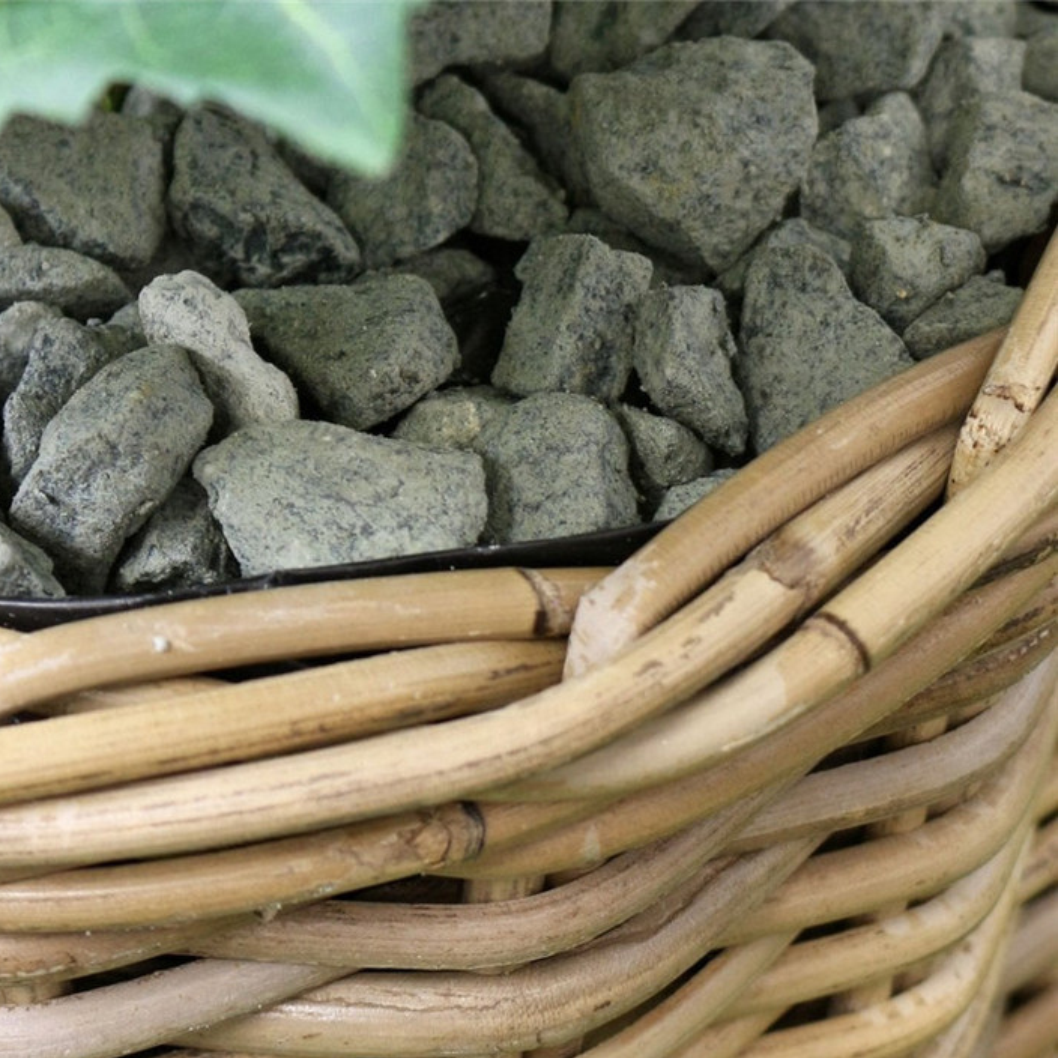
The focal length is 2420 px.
(1) What is the maximum extent of the gray stone at <338, 495>?
[1] 5.2 cm [2] 3.4 cm
Solution: 2
(2) what is distance of the gray stone at <338, 495> to the camera
[1] 29.7 cm [2] 49.7 cm
Solution: 1
